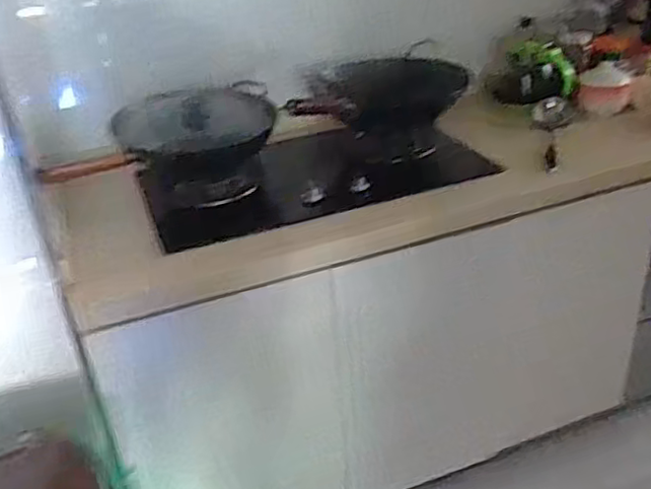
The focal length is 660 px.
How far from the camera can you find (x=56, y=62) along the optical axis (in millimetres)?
1457

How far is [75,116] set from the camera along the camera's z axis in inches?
59.01

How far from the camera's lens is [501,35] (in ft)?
5.297

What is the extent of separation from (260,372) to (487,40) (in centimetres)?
97.6

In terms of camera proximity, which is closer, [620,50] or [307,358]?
[307,358]

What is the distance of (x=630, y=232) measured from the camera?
1517mm

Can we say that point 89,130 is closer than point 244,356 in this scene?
No

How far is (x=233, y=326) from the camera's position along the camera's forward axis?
4.086 ft

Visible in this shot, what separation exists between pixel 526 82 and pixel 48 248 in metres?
1.131

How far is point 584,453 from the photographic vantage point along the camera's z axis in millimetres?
1626

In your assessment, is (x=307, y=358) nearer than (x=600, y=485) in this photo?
Yes

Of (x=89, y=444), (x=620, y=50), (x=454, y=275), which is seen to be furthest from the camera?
(x=620, y=50)

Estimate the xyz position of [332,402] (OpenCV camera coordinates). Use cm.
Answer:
(1.3, 31.5, 132.7)

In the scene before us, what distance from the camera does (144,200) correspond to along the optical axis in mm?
1294

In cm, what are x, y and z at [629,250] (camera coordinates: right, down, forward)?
(70.0, 1.3, 153.1)

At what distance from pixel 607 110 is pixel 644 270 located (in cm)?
37.2

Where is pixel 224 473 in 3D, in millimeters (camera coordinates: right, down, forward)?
(-204, 462, 1342)

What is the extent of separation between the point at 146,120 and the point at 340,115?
1.316 feet

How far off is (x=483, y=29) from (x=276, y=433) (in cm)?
106.8

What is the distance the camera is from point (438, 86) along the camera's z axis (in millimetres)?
1433

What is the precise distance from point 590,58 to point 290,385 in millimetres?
977

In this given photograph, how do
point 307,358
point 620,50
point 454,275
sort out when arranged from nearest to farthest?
1. point 307,358
2. point 454,275
3. point 620,50

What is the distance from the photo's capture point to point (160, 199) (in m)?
1.344
